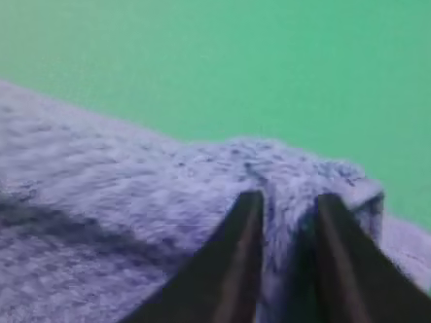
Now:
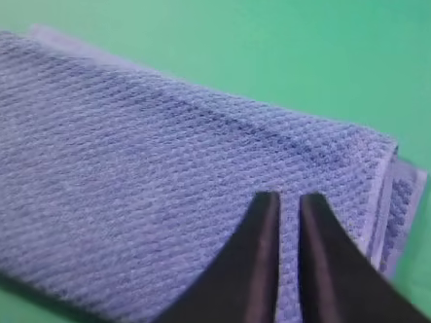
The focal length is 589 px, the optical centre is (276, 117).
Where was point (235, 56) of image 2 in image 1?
[94, 31]
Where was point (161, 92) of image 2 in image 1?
out of view
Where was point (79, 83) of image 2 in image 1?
out of view
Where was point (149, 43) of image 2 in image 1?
out of view
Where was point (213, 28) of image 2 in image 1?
out of view
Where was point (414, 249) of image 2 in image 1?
out of view
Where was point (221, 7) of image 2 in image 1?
out of view
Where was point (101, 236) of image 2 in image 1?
out of view
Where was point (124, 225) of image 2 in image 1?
out of view
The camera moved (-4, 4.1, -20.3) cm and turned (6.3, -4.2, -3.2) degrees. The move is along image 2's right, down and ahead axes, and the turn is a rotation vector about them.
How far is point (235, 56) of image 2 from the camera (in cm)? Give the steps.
Match in image 1: (94, 31)
Lens distortion: small
Without the rotation = (94, 31) rotated by (-6.3, 4.2, 3.2) degrees = (145, 89)
Disparity in x = 145 − 235 = -90 px
Pixels from centre = 145 − 276 = -131 px
Depth = (focal length × move right − pixels from centre × move ahead) ÷ disparity = (589 × (-4) − (-131) × (-20.3)) ÷ (-90) = (-2356 − 2659.3) ÷ (-90) = -5015.3 ÷ (-90) = 55.7 cm
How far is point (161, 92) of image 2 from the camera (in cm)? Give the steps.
Match in image 1: out of view, so can't triangulate
Depth ≈ 51.7 cm
